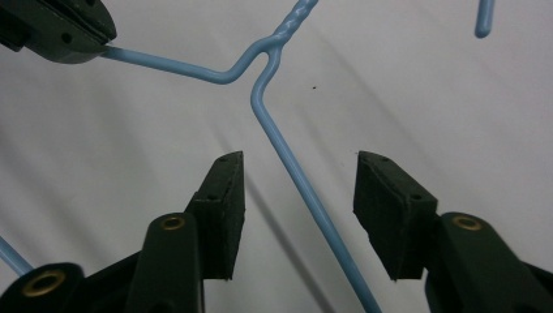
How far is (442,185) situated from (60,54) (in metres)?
0.17

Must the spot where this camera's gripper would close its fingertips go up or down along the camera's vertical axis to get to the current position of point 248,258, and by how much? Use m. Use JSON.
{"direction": "down", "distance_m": 0.038}

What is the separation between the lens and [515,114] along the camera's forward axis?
0.16 metres

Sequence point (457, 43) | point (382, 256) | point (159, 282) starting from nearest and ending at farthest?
1. point (159, 282)
2. point (382, 256)
3. point (457, 43)

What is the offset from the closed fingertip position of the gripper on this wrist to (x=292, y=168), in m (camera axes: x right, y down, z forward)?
(0.000, 0.000, 0.029)

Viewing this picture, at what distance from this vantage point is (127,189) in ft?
0.44

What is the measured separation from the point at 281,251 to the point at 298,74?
0.10 meters

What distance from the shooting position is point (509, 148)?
0.15 m

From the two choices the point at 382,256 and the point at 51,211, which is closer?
the point at 382,256

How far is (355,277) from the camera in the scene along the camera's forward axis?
0.12 m

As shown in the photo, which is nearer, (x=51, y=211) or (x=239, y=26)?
(x=51, y=211)

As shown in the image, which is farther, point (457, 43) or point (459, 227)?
point (457, 43)

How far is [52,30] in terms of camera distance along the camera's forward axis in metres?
0.09

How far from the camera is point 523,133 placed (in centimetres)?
15.3

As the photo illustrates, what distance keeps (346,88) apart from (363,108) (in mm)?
16

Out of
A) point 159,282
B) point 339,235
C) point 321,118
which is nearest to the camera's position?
point 159,282

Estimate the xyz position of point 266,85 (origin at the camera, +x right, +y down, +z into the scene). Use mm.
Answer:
(-5, -40, 161)

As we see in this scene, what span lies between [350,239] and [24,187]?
156 millimetres

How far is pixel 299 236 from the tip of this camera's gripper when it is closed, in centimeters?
3.4

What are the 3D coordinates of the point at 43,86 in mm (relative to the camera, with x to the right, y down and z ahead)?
(-130, -39, 158)

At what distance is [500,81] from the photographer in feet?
0.55

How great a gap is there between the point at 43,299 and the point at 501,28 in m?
0.26

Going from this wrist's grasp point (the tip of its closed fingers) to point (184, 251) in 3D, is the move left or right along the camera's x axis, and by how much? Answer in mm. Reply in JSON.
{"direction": "left", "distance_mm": 27}

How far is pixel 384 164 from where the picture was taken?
8.6 cm

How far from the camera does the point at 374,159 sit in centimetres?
8.9

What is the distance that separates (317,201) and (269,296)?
0.05 metres

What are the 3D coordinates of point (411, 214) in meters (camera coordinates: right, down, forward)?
(0.032, 0.014, 0.067)
